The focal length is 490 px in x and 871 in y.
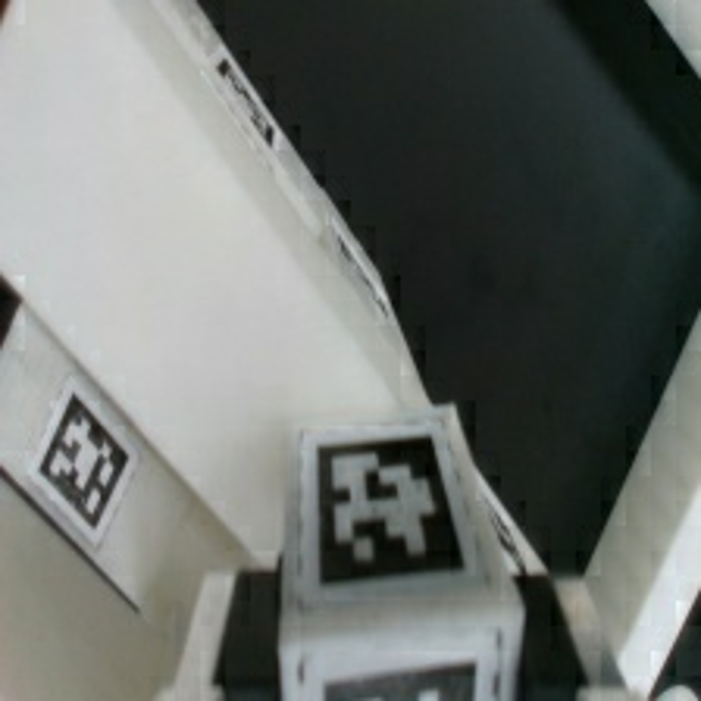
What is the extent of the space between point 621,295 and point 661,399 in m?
0.04

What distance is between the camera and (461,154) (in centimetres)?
18.5

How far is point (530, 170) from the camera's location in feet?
0.62

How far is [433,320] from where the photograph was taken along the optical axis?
0.20 meters

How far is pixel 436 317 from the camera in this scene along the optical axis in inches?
7.70

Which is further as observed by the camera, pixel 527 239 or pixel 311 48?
pixel 527 239

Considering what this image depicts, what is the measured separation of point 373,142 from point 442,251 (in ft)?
0.12

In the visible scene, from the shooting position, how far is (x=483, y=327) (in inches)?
7.83

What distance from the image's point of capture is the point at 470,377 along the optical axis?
202mm

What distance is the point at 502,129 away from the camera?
18.5 cm

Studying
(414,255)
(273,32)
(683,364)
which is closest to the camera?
(273,32)

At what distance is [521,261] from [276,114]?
9.9 cm

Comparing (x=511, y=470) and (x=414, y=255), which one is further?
(x=511, y=470)

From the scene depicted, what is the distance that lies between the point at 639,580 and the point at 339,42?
173 millimetres

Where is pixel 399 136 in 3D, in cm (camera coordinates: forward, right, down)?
(18.0, 1.6, -4.3)

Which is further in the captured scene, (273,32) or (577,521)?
(577,521)

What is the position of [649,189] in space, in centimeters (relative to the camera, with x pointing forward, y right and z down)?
(19.8, 11.7, -3.5)

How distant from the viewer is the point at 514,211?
19.2 cm

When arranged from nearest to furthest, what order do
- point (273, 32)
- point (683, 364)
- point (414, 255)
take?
point (273, 32), point (414, 255), point (683, 364)

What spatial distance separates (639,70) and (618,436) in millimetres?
86

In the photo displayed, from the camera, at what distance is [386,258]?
0.19 m

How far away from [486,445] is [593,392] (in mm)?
47

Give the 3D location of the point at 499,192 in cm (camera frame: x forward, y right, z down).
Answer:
(19.0, 5.5, -3.3)
